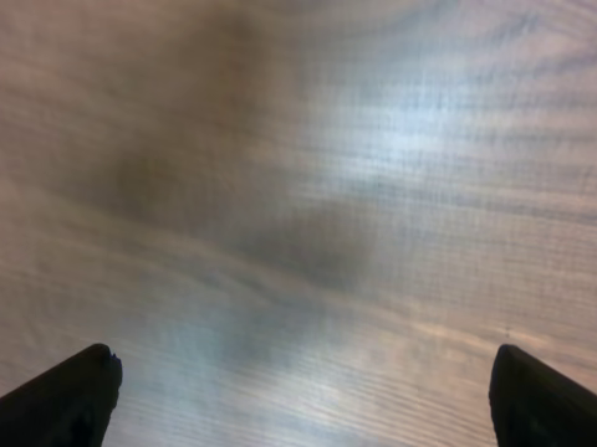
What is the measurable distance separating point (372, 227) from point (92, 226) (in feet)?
0.370

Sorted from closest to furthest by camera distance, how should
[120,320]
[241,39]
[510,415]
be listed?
[510,415]
[241,39]
[120,320]

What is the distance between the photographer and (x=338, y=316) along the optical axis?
0.566ft

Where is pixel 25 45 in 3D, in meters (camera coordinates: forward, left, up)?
(0.147, 0.100, 0.065)

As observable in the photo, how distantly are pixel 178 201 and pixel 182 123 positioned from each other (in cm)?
3.0

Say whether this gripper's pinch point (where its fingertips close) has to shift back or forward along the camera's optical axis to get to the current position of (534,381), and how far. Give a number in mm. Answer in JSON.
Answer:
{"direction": "back", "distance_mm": 20}

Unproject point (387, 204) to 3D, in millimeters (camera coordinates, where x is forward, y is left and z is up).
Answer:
(162, -36, 8)

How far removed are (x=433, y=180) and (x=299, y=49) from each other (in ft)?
0.236

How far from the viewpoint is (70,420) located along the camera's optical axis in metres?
0.076

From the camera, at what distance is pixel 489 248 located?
0.546 ft

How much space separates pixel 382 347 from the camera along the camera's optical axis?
176mm

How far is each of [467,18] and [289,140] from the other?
0.079 m

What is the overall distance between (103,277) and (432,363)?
0.479ft

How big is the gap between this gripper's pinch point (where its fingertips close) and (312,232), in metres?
0.075

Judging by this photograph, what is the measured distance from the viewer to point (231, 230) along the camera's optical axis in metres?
0.163

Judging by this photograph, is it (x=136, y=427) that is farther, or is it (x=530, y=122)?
(x=136, y=427)

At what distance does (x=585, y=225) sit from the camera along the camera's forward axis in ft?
0.539

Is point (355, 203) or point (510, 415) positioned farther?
point (355, 203)

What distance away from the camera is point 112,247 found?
16.4 centimetres

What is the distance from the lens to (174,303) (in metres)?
0.170

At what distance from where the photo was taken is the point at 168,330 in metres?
0.173

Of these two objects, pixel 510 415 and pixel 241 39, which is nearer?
pixel 510 415

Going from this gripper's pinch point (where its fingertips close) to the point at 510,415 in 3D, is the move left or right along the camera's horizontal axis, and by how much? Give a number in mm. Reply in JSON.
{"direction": "right", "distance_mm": 43}

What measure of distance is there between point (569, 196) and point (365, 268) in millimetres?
87

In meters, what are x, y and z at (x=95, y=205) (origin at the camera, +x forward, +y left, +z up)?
(0.160, 0.081, 0.007)

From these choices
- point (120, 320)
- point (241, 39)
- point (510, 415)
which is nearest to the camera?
point (510, 415)

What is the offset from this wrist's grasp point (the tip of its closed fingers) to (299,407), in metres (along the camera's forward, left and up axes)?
(0.087, -0.001, -0.050)
